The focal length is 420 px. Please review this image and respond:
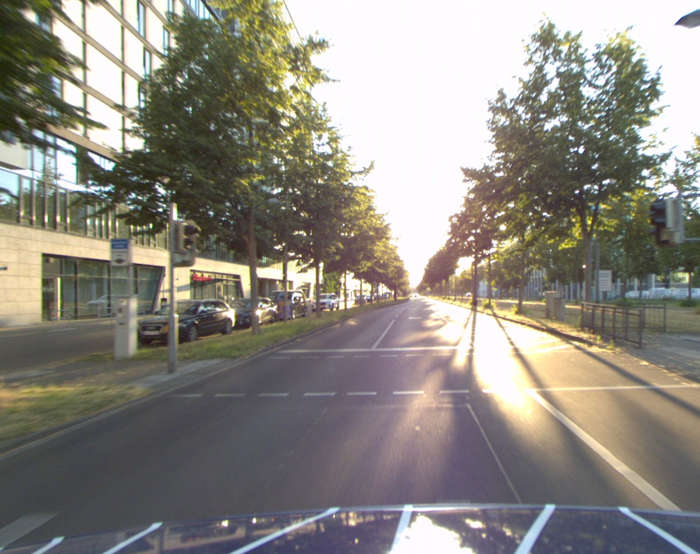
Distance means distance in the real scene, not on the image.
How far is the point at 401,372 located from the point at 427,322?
13119 millimetres

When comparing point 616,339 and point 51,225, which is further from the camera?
point 51,225

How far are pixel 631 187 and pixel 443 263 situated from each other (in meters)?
49.9

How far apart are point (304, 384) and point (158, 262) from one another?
28.1m

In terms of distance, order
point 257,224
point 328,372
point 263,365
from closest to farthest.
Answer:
1. point 328,372
2. point 263,365
3. point 257,224

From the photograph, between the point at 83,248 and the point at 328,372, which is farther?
the point at 83,248

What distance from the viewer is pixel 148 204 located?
13212mm

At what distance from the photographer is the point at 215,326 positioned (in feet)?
52.9

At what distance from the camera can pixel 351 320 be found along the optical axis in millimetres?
26540

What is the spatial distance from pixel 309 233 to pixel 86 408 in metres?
16.8

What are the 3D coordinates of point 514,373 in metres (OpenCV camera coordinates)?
(3.42, 1.97, 8.13)

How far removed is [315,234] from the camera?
22.6 meters

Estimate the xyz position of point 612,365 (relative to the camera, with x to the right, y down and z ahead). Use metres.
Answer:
(5.77, 1.92, 8.34)

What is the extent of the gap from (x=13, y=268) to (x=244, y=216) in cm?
1284

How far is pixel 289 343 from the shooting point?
576 inches

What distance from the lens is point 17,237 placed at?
22292 millimetres

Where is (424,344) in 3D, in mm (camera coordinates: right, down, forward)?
(2526, 2223, 13413)

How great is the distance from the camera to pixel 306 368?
9797 mm

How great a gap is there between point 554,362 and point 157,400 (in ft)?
26.5

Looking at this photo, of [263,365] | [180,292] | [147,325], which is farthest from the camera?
[180,292]

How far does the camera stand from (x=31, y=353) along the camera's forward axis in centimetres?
1420

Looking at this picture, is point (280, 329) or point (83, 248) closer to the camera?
point (280, 329)

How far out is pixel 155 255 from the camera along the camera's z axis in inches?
1285
